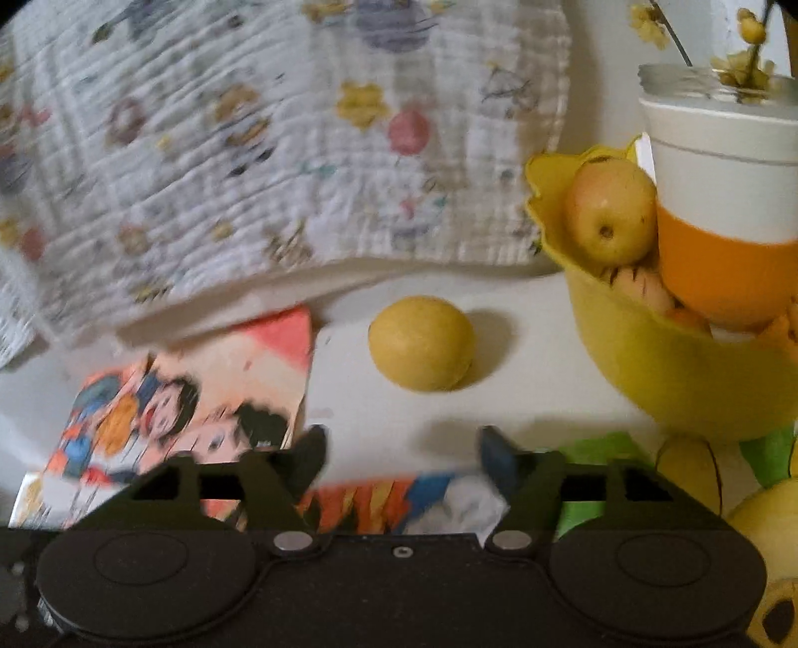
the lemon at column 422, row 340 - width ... 58 mm
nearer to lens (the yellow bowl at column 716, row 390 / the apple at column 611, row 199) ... the yellow bowl
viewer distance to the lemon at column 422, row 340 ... 189 mm
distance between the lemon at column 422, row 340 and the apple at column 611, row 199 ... 118 mm
